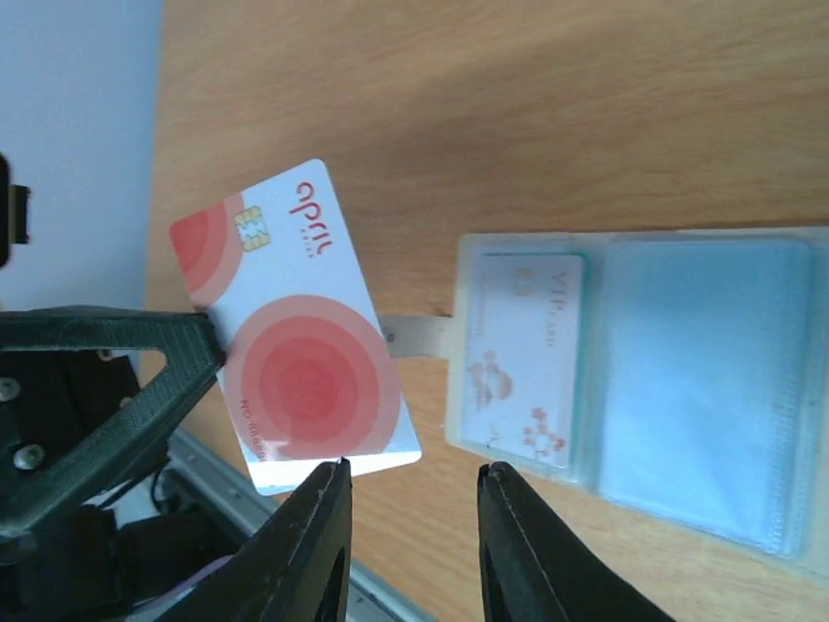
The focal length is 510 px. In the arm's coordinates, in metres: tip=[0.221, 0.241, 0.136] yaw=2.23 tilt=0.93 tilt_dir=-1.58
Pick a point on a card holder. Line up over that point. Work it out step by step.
Card holder: at (700, 507)
Where the gripper would land: (662, 419)
Offset right in the image ≈ 0.011 m
Offset up in the image ≈ -0.027 m
Image right, in the arm's axes = (cos(yaw), sin(yaw)) = (cos(2.23), sin(2.23)) = (-0.612, 0.790)
Image up, in the arm's axes = (-sin(yaw), cos(yaw)) = (-0.790, -0.612)
Move = offset right · image right + offset up · image up = 0.011 · (-0.612, 0.790) + (-0.027) · (-0.790, -0.612) = (0.015, 0.025) m
New position = tip + move = (0.221, 0.241) + (0.015, 0.025) = (0.236, 0.266) m
Length of the move = √(0.015² + 0.025²) = 0.029 m
Lined up to begin with (within 0.02 m)? 0.029 ≥ 0.02, so no
